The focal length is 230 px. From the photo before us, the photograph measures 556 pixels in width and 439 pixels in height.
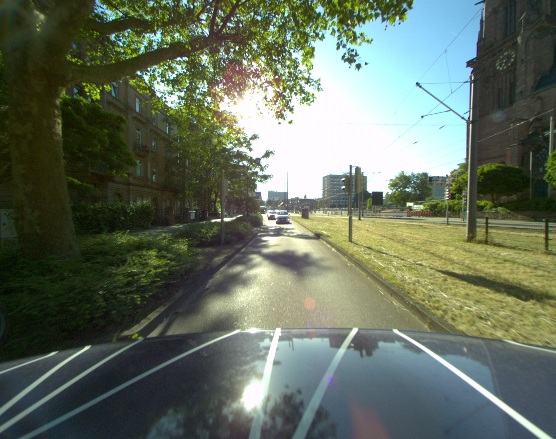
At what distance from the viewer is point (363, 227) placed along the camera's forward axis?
18.0 m

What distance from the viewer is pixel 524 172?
95.5 feet

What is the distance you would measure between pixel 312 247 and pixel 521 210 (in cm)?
3383

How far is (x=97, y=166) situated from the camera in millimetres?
11636

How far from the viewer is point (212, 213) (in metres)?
38.4

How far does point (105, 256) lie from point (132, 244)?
104cm

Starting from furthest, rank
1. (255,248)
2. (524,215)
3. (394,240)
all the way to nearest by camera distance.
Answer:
(524,215), (394,240), (255,248)

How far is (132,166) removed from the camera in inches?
452

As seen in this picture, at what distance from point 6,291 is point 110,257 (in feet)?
4.29

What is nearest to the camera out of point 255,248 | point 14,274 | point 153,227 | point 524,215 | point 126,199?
point 14,274

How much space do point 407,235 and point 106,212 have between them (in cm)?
1659

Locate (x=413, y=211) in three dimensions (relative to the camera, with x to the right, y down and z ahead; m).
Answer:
(29.62, -1.86, 49.56)

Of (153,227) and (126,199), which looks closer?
(153,227)

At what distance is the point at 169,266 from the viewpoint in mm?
4288

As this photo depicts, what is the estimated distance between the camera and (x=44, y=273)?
331 cm

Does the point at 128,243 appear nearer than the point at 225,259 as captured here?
Yes

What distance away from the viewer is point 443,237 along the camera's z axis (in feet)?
38.7

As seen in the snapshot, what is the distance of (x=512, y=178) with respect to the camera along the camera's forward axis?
28.5 m

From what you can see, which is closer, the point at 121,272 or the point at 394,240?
the point at 121,272

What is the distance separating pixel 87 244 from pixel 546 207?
39515 millimetres

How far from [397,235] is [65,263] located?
13.6m

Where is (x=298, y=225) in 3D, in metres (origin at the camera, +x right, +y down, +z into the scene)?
(1.84, 0.54, 21.06)

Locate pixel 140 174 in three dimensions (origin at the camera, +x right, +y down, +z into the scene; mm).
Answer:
(-15933, -5237, 26258)
